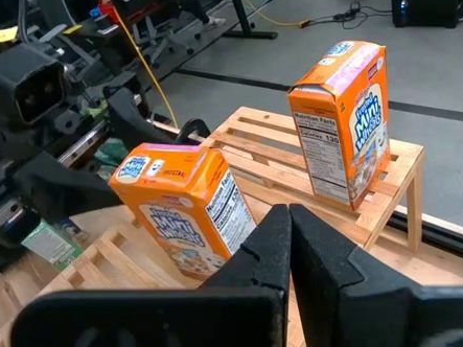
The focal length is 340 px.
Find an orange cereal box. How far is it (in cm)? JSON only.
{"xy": [338, 96], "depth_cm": 22.4}
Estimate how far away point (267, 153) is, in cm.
39.6
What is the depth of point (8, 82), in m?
0.246
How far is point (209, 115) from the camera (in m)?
2.566
